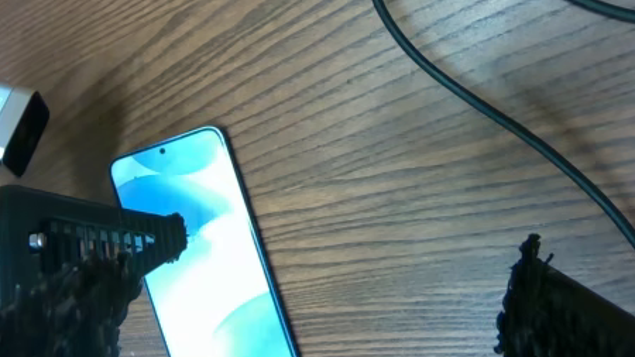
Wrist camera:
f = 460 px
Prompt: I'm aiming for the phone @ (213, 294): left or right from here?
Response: Left.

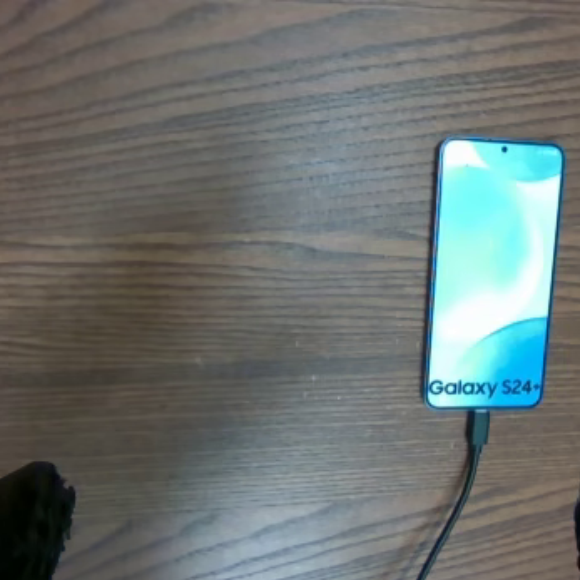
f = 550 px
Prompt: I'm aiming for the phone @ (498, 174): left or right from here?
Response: Right.

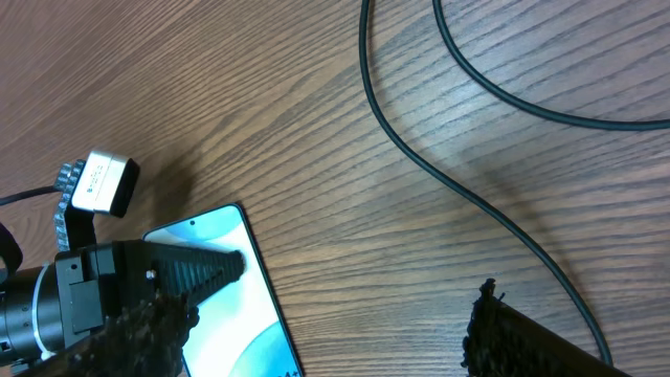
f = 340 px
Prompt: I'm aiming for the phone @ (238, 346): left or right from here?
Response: Left.

